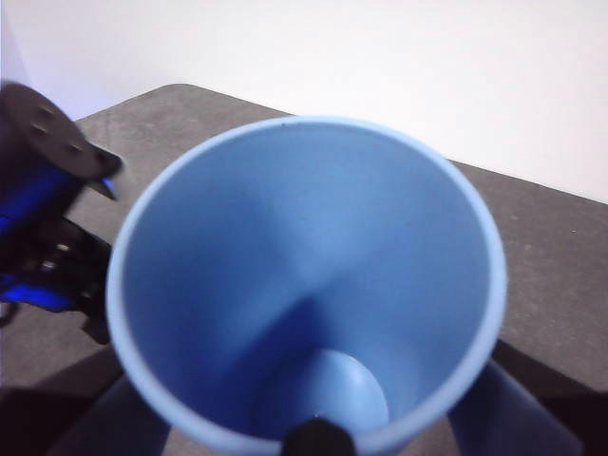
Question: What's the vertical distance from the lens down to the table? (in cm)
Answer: 40.0cm.

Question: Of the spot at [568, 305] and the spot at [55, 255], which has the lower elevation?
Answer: The spot at [568, 305].

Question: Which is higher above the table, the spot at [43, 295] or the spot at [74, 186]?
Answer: The spot at [74, 186].

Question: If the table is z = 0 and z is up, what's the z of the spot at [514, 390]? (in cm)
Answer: 33.1cm.

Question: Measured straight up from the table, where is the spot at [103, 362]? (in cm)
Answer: 32.7cm.

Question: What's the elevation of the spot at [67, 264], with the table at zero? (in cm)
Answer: 18.1cm.

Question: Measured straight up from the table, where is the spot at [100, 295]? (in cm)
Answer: 14.0cm.

